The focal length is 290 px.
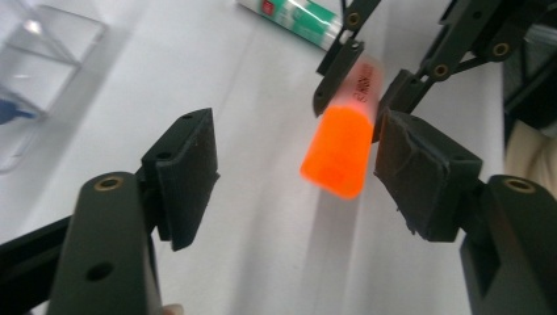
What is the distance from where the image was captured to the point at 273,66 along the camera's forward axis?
212 mm

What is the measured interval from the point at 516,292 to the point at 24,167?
0.768 feet

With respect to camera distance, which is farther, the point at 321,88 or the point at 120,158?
the point at 120,158

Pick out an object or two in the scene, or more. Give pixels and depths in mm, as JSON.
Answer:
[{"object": "cap", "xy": [336, 152], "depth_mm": 114}]

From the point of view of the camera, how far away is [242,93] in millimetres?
202

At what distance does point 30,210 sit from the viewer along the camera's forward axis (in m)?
0.165

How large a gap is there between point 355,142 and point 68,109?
0.187 m

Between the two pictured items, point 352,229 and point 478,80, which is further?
point 478,80

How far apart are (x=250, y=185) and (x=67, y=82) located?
0.479ft

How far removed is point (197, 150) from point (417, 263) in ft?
0.491

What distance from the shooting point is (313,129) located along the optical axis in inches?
7.73

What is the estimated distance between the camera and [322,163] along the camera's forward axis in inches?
4.38

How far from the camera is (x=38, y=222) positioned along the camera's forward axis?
0.163 meters

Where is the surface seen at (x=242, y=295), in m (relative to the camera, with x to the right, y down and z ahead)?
(-0.020, 0.076, 0.157)

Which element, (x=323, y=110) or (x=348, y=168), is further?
(x=323, y=110)

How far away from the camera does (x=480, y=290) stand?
0.064 metres

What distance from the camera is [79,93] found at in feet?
0.632

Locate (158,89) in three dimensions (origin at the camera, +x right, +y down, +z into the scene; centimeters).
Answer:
(-8.4, -4.7, 19.8)
